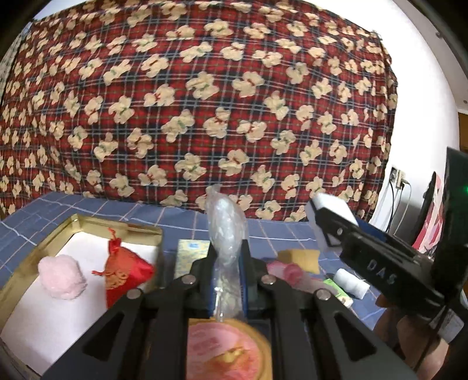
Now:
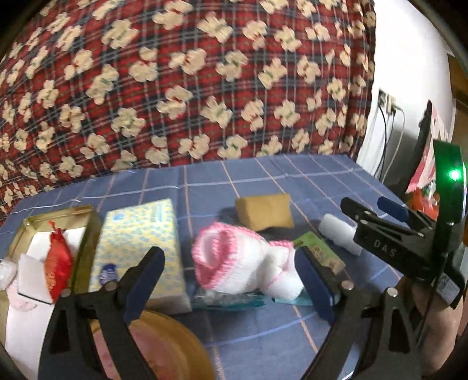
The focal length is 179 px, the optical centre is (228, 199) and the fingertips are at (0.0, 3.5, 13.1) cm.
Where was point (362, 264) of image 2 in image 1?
[363, 305]
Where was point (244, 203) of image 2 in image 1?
[289, 253]
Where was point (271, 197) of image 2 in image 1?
[307, 250]
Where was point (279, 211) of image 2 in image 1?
[311, 261]
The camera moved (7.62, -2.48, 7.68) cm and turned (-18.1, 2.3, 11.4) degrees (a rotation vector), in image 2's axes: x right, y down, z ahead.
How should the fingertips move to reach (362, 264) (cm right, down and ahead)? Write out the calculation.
Same point in image 1: (363, 305)
Lens distortion: too large to triangulate
Depth by eye ≈ 19.0 cm
Right of the camera ≈ 19.0 cm
Down from the camera ≈ 9.2 cm
From the fingertips = (right, down, depth) - fingertips = (19.0, 9.2, 19.0) - (0.0, 3.5, 13.1) = (19.0, 5.7, 5.9) cm
Between the fingers? no
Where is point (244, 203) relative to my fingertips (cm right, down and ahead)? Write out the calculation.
Same point in image 1: (289, 253)
Lens distortion: too large to triangulate
Depth by eye ≈ 20.5 cm
Right of the camera = (x - centre x) · depth / focal length = (244 - 228) · 20.5 / 179 = 1.8 cm
Down from the camera = (y - centre y) · depth / focal length = (203 - 199) · 20.5 / 179 = 0.5 cm
From the fingertips = (right, down, depth) - fingertips = (1.8, 0.5, 20.5) - (0.0, 3.5, 13.1) = (1.8, -3.0, 7.4) cm
Between the fingers? no
